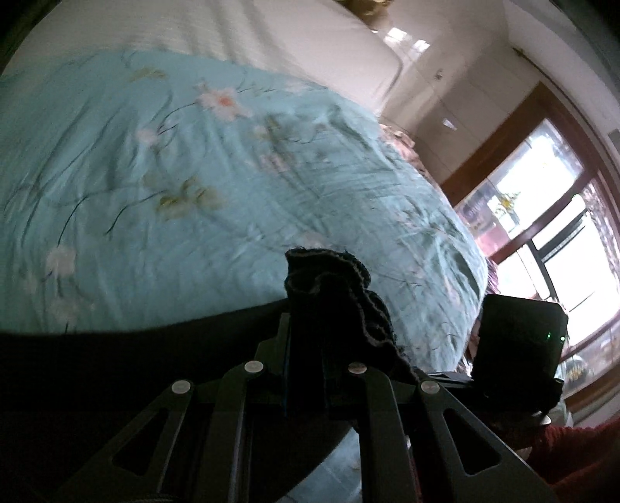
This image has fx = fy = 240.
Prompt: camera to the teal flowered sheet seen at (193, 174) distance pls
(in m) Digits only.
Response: 0.239

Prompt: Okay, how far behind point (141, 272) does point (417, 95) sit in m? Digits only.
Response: 1.051

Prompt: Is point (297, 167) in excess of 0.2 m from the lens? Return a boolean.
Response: True

